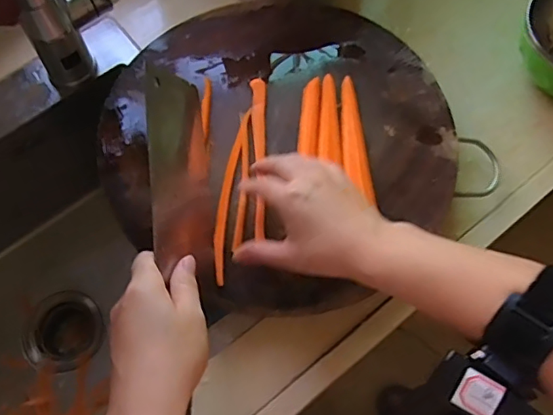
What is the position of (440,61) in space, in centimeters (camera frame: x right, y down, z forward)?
(20.0, -17.9, 66.7)

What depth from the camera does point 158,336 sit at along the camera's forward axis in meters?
0.33

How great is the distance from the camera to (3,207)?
0.70m

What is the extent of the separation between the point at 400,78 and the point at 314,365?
31.6cm

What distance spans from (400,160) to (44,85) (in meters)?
0.43

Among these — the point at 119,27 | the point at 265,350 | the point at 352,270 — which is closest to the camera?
the point at 352,270

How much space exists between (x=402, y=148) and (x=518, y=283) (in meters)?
0.23

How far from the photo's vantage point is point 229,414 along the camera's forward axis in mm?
479

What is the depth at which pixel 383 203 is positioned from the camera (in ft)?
1.73

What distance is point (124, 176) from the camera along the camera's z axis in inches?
20.96

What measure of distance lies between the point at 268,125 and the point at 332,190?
156 mm

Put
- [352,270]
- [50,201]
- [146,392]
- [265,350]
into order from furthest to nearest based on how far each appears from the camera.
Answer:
[50,201] > [265,350] > [352,270] > [146,392]

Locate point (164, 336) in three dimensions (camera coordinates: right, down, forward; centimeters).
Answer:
(-7.2, 8.2, 33.3)

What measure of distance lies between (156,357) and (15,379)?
470 mm

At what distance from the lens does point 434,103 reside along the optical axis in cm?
57.4

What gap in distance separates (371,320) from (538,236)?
3.830ft

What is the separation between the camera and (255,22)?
0.61m

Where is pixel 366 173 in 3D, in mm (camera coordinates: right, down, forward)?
(87, -34, 528)

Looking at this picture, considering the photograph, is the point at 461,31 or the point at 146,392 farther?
the point at 461,31

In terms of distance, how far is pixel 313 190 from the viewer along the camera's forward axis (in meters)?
0.43

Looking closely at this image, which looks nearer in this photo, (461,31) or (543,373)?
(543,373)

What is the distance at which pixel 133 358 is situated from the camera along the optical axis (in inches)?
12.82

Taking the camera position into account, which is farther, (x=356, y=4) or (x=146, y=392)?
(x=356, y=4)
